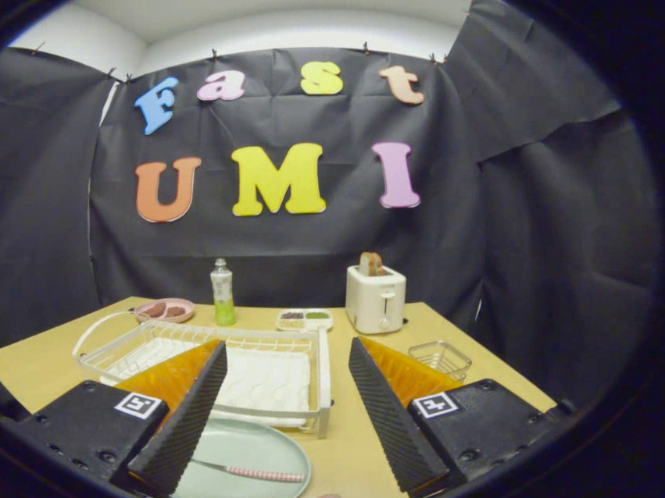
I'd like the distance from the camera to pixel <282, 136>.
33.0 in
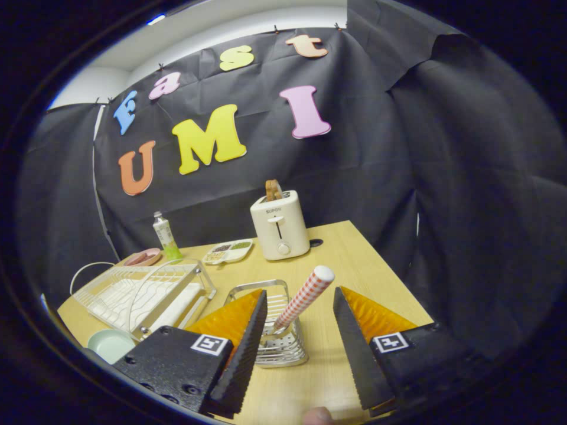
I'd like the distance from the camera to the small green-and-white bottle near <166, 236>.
22.9 in
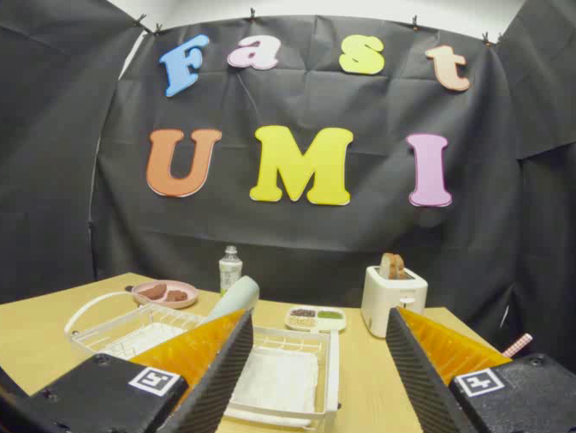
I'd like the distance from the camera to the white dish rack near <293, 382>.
14.3 in
